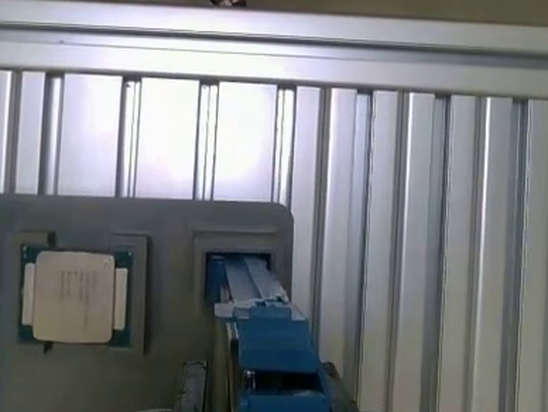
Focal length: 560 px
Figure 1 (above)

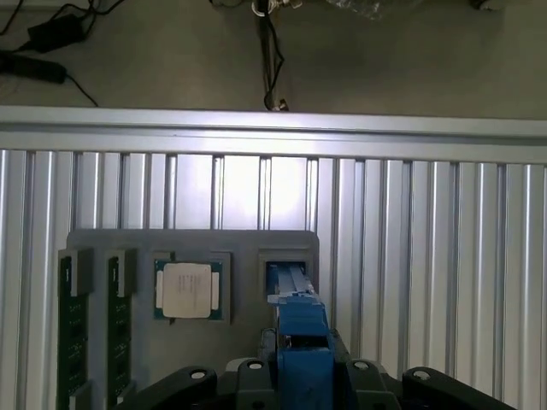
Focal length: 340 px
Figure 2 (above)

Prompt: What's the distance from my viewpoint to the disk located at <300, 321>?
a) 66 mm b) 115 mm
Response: b

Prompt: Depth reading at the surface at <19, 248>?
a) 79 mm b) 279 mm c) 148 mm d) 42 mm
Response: b

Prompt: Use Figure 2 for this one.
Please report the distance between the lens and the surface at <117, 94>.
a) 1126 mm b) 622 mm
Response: a

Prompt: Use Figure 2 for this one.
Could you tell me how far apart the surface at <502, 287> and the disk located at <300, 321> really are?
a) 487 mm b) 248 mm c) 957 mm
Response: b

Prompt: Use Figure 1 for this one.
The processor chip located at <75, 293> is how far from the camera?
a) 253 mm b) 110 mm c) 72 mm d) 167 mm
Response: a

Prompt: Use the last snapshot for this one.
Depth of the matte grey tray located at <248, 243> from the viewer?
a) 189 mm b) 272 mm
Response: b

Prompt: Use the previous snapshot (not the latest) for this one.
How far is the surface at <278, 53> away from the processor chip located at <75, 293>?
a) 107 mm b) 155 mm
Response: b

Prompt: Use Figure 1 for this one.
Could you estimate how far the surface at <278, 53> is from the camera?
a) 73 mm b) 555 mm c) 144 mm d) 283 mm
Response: d

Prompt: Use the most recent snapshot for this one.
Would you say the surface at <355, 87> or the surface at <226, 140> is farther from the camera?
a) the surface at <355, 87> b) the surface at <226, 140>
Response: a

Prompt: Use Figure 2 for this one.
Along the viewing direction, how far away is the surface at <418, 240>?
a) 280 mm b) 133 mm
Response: a

